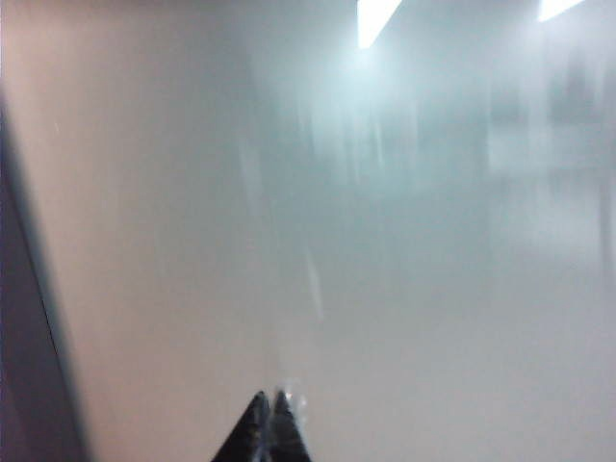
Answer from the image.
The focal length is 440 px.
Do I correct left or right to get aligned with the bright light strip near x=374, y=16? right
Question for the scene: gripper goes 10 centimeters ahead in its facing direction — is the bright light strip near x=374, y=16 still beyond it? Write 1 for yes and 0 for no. 1
